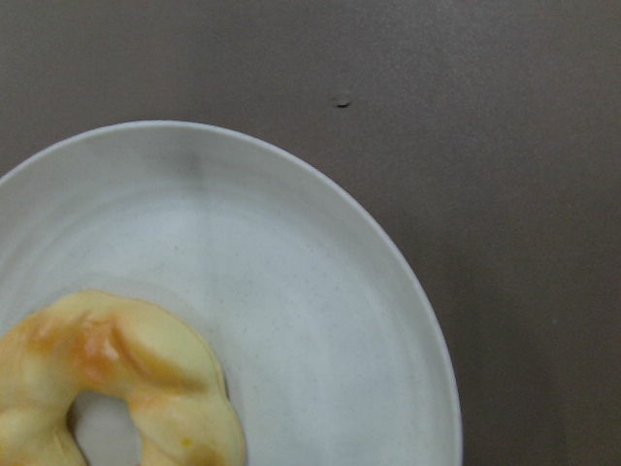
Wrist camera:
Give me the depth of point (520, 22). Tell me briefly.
Maybe 158 mm.
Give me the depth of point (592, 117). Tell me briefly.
Maybe 153 mm.
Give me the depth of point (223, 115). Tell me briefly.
Maybe 178 mm.
